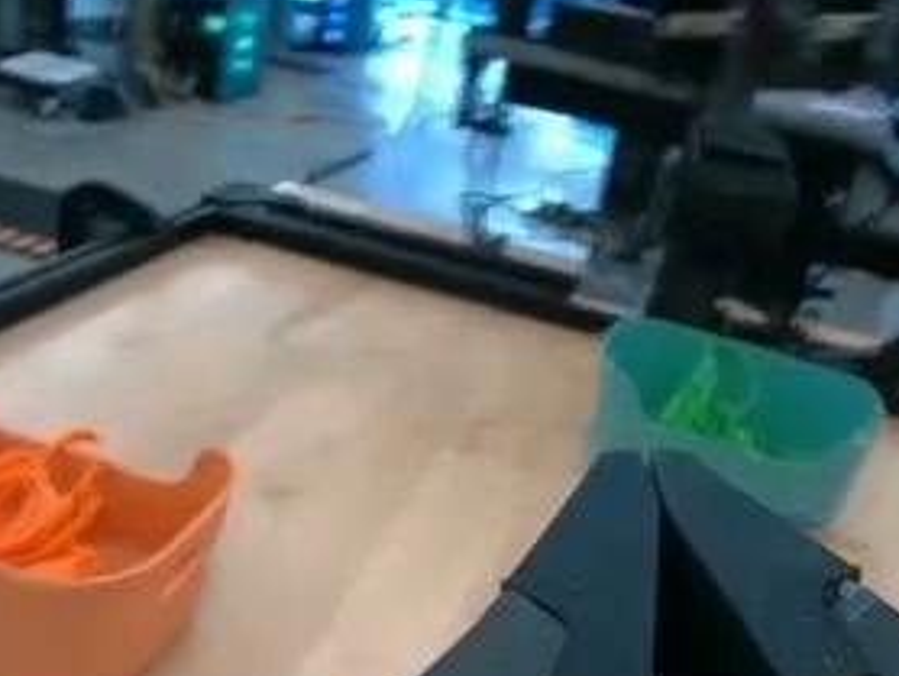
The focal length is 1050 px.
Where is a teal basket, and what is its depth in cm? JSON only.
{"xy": [713, 399], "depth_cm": 61.1}
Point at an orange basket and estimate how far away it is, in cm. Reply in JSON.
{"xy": [53, 642], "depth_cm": 31.6}
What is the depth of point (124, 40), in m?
4.331
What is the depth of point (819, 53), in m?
0.469
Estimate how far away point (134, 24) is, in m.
4.307
